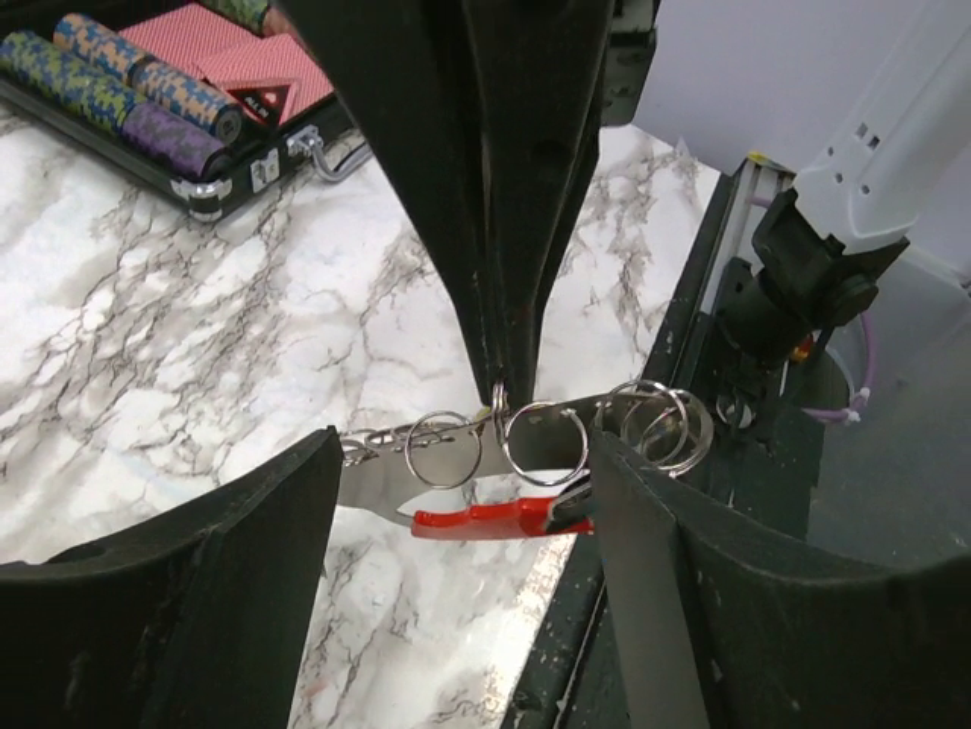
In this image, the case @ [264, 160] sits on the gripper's left.
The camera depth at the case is 429 mm.
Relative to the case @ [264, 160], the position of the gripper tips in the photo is lower.
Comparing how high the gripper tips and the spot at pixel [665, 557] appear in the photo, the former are higher.
